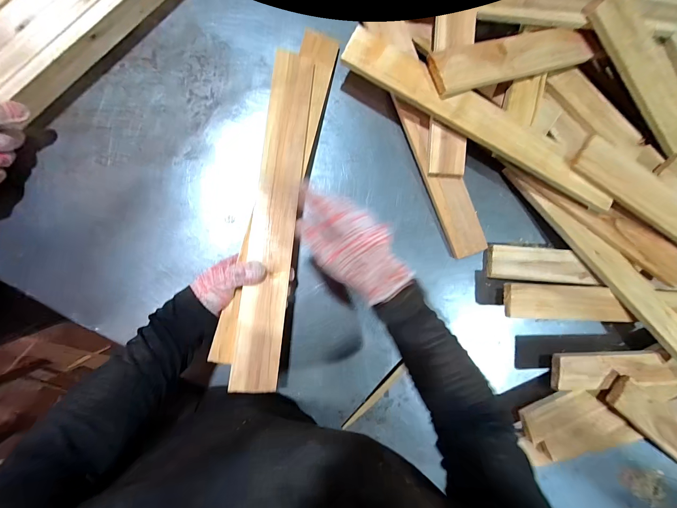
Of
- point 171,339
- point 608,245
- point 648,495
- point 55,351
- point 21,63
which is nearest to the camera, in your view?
point 171,339

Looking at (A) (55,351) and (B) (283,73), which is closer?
(B) (283,73)

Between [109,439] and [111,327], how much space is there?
0.733ft

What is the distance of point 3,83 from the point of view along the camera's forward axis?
37.5 cm

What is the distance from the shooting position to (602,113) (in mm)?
538

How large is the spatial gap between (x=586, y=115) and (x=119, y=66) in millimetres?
794

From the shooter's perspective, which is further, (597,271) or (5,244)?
(597,271)

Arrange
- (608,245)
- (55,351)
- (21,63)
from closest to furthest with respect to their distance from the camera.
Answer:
(21,63) → (608,245) → (55,351)

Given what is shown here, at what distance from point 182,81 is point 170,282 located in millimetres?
317

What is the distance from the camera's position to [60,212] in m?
0.43

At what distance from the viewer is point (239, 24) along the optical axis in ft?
1.56

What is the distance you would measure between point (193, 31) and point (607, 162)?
751 millimetres

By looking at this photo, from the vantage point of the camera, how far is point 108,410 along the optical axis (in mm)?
276

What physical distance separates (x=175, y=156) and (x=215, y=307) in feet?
0.85

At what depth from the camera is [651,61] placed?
48.9 centimetres

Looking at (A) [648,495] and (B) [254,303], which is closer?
(B) [254,303]

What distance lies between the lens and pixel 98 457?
0.26 m

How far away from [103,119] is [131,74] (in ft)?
0.27

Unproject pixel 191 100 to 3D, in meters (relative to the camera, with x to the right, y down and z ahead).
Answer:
(-0.232, -0.244, 0.464)

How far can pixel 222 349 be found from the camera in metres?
0.38

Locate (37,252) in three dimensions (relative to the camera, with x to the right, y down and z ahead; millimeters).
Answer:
(-431, -3, 420)

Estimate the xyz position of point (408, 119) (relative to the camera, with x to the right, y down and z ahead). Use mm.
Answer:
(119, -230, 502)

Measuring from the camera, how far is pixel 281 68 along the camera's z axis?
436 mm
